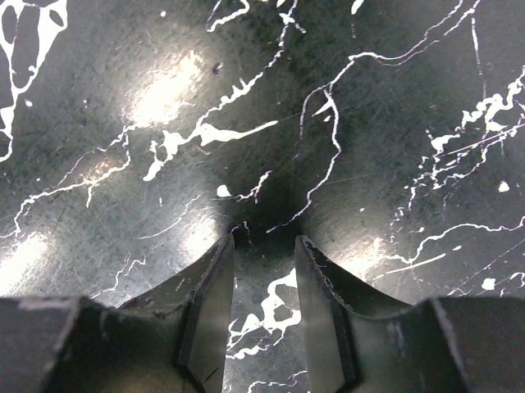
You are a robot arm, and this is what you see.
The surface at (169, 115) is 0 cm above the table.
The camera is 14 cm above the table.
